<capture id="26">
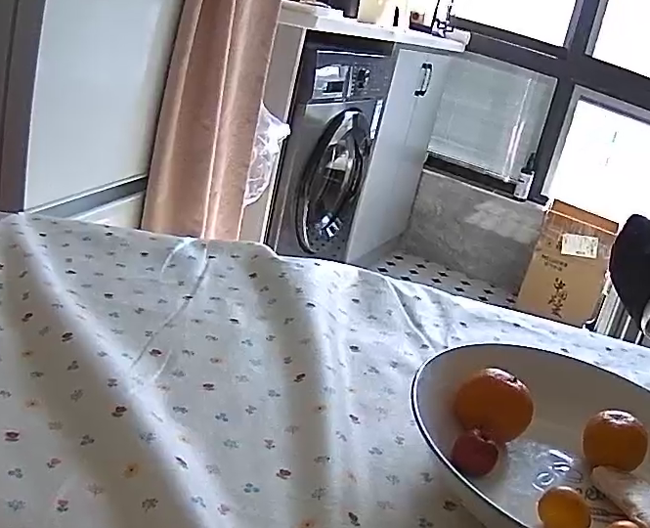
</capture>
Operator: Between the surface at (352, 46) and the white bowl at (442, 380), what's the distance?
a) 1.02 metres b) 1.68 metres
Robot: b
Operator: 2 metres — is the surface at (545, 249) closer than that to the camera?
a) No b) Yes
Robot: a
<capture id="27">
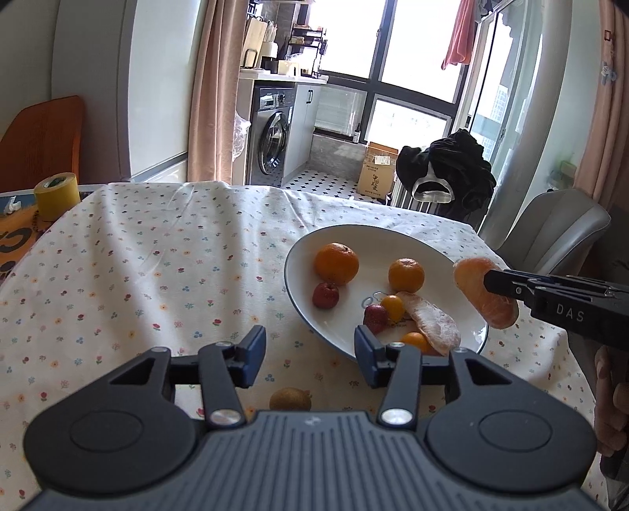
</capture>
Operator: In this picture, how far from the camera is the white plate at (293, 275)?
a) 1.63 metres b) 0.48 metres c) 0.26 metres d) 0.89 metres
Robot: c
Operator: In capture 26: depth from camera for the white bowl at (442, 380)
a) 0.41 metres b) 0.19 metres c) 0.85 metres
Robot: a
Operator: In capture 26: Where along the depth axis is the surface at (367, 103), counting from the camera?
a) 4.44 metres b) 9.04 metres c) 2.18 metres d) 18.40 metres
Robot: c
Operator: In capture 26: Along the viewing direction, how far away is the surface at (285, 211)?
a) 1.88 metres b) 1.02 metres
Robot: a
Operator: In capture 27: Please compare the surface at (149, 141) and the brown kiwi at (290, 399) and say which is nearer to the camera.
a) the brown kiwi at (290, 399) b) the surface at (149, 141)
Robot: a
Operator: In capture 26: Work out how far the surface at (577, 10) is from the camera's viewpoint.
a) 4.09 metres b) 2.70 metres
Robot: b
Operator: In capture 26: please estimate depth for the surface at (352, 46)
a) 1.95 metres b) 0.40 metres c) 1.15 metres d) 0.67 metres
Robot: a
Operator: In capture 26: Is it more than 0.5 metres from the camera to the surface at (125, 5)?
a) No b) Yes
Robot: b
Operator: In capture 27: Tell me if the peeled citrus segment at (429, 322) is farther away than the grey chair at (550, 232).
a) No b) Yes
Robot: a
